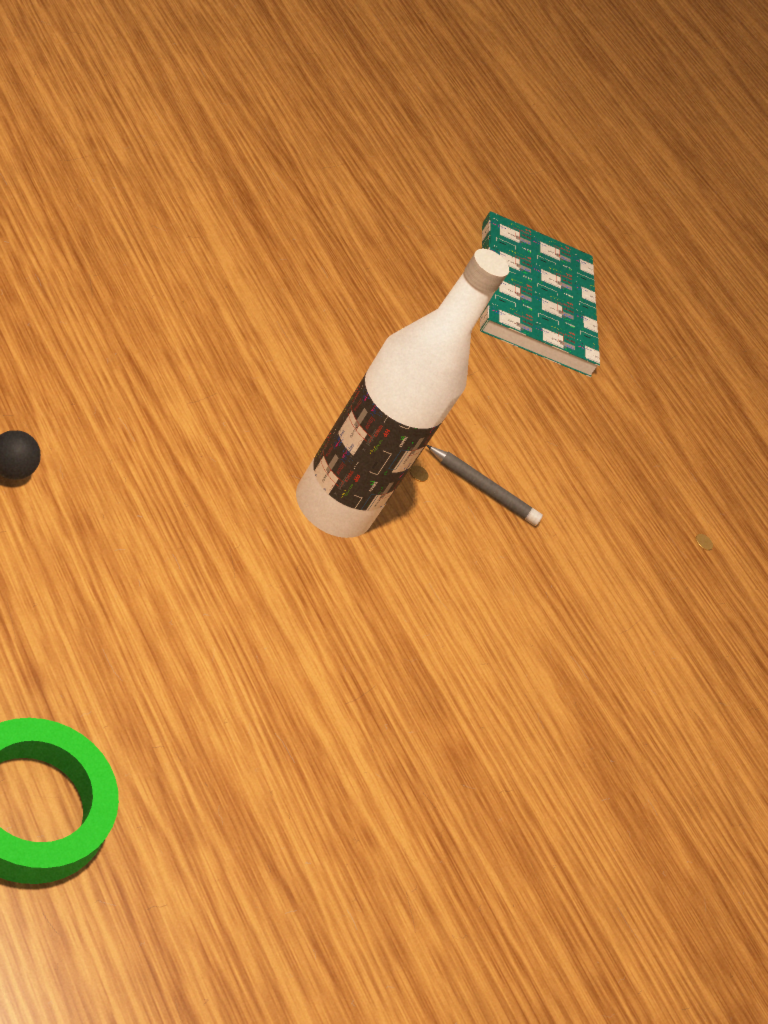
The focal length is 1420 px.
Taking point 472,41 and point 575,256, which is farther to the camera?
point 472,41

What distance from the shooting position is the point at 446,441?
1415 millimetres

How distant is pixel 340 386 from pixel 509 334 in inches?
9.99

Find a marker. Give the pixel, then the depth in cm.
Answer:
(487,485), 138.2 cm

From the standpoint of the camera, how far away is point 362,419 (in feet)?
3.871

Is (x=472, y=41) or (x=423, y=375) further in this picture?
(x=472, y=41)

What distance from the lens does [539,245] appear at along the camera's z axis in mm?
1686

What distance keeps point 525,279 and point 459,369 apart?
1.699ft

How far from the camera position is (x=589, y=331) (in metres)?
1.617

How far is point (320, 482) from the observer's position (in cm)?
123.8

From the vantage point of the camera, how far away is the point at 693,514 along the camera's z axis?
1.518m

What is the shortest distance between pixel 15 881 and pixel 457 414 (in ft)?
2.274

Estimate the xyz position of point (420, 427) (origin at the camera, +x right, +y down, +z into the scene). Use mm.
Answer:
(30, -69, 1169)

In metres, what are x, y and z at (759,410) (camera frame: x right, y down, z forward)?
(0.450, -0.122, 1.706)

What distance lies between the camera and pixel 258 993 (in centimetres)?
96.3

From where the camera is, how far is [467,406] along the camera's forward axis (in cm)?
146.5

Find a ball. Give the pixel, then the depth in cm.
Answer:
(18,455), 112.0 cm

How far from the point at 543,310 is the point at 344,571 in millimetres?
502

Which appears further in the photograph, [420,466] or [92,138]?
[92,138]
